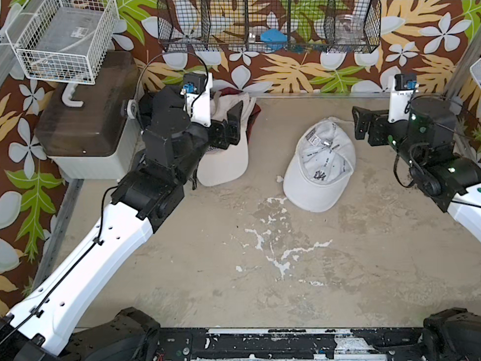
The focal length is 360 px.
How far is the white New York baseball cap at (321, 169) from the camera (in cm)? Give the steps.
Edge pixels: (291, 160), (351, 178)
Real size ≈ 17.1 cm
Apparent size = √((351 − 291)² + (178 − 160)²) = 63 px
Depth = focal length × real size ÷ apparent size = 360 × 17.1 ÷ 63 = 97.7 cm
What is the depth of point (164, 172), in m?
0.535
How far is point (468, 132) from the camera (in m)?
1.175
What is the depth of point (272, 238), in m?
0.919
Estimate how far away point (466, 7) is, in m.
1.016
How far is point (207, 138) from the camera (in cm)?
61.6
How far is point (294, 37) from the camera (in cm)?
109.5
